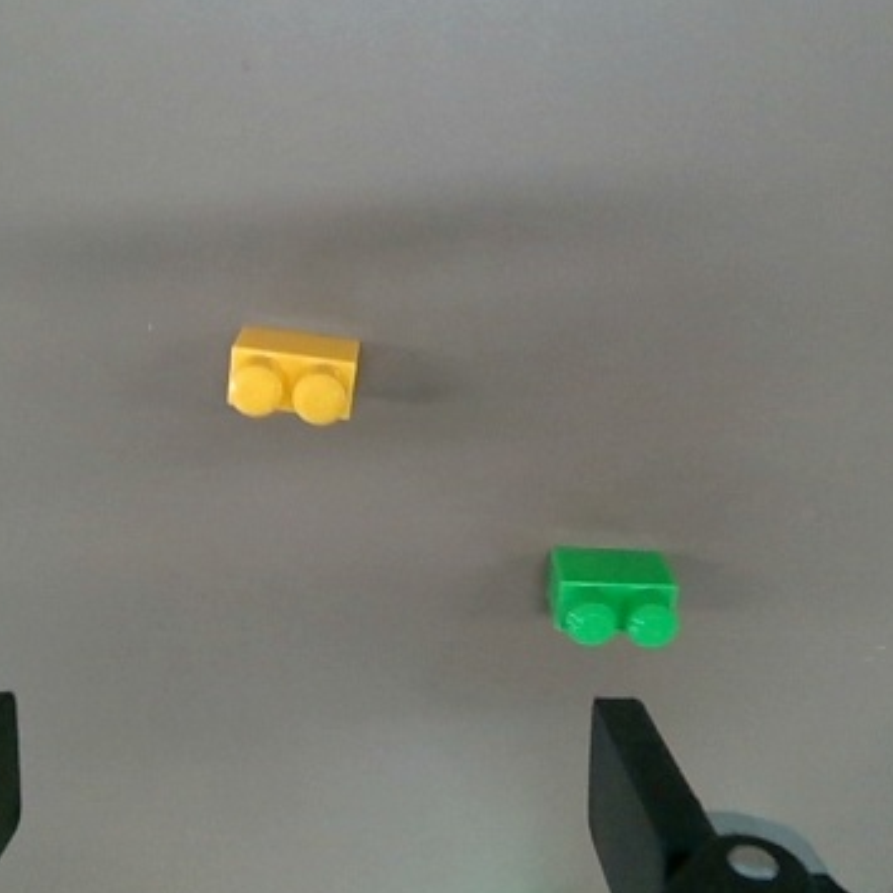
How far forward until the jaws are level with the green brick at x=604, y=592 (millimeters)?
350mm.
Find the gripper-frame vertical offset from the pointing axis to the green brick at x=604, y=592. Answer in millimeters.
Down: 97mm.
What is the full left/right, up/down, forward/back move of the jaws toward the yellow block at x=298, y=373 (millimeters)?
Left: 26mm, up: 24mm, forward: 324mm.
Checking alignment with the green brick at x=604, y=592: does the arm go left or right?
Right.
